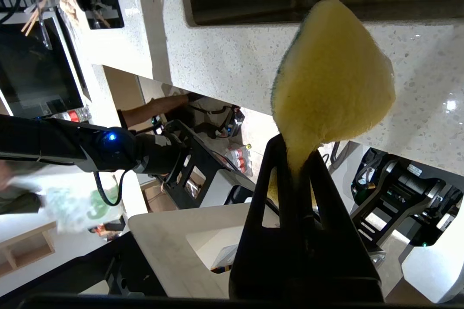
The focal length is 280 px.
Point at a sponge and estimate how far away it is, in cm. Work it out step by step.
Location: (332, 91)
Edge pixels: (273, 117), (376, 43)
Size in the image = sqrt((376 - 273)^2 + (117 - 43)^2) = 127 px
Real size ≈ 5.2 cm
Depth = focal length * real size / size in the image = 280 * 5.2 / 127 = 11.5 cm
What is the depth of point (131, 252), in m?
0.26
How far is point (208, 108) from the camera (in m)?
2.07
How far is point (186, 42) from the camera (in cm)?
42.4
